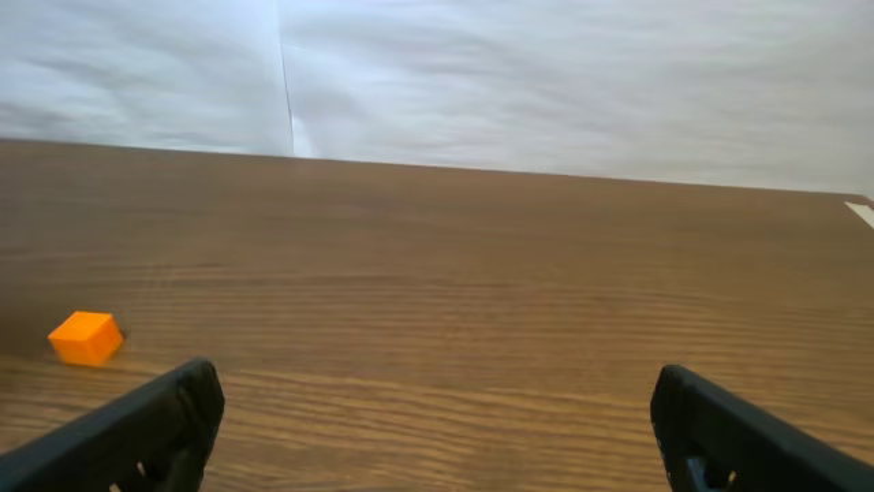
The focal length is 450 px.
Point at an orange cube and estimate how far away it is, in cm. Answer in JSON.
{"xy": [86, 336], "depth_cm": 30.5}
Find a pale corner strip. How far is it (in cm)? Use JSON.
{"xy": [863, 211], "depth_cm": 57.3}
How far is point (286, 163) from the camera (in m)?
0.618
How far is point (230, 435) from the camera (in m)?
0.272
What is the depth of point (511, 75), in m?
0.555
